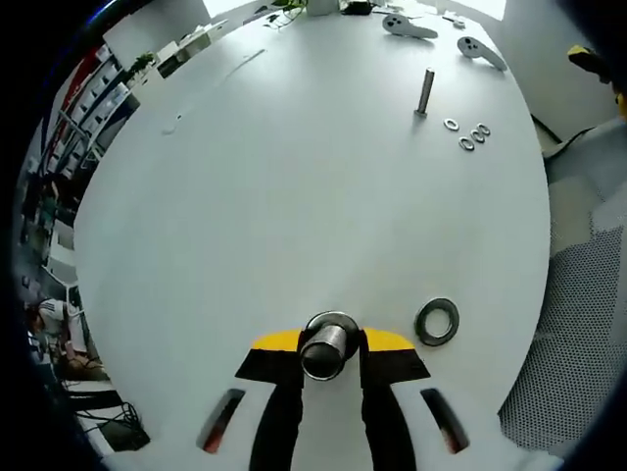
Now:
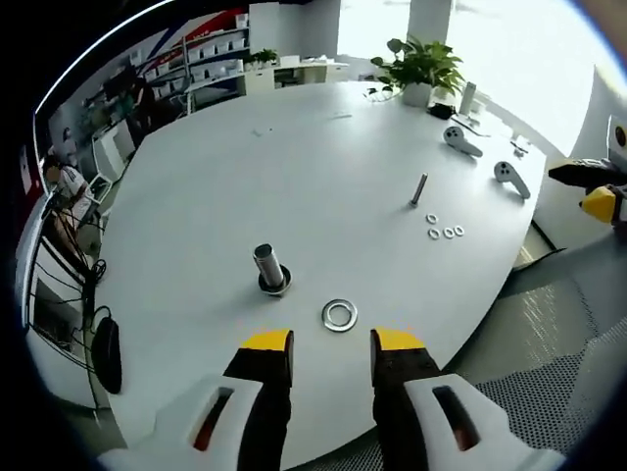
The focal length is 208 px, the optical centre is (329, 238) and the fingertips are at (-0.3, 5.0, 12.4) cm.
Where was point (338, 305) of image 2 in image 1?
[433, 309]
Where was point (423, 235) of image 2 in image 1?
[457, 149]
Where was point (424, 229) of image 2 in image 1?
[453, 140]
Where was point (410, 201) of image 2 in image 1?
[417, 111]
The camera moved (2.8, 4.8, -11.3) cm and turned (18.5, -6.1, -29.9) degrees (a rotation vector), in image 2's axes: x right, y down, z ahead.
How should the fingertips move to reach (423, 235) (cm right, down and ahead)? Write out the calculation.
Match in image 1: (457, 149)
Lens distortion: too large to triangulate
Estimated depth ≈ 26.9 cm
Right of the camera ≈ 13.1 cm
Down from the camera ≈ -0.3 cm
Offset = (right, down, depth) - fingertips = (13.1, -0.3, 26.9) - (-0.3, 5.0, 12.4) = (13.4, -5.3, 14.5) cm
Between the fingers? no
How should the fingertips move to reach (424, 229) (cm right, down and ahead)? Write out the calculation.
Match in image 1: (453, 140)
Lens distortion: too large to triangulate
Estimated depth ≈ 27.7 cm
Right of the camera ≈ 13.7 cm
Down from the camera ≈ -1.3 cm
Offset = (right, down, depth) - fingertips = (13.7, -1.3, 27.7) - (-0.3, 5.0, 12.4) = (14.0, -6.3, 15.3) cm
Between the fingers? no
